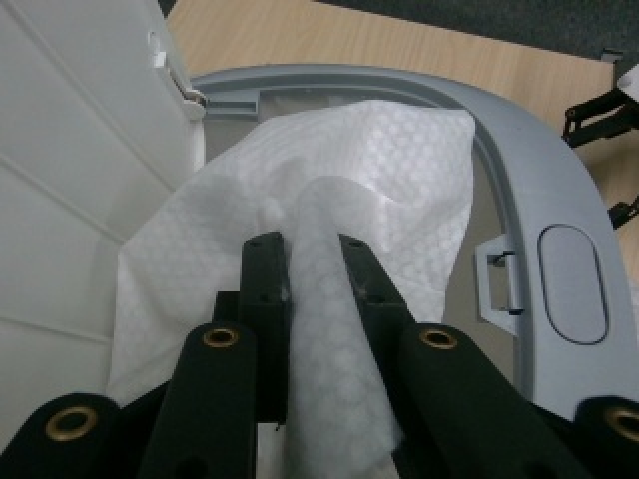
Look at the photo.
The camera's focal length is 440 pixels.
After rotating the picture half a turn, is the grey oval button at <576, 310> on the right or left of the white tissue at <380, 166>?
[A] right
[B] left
B
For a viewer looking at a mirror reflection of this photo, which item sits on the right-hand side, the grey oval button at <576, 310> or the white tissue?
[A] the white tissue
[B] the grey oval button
A
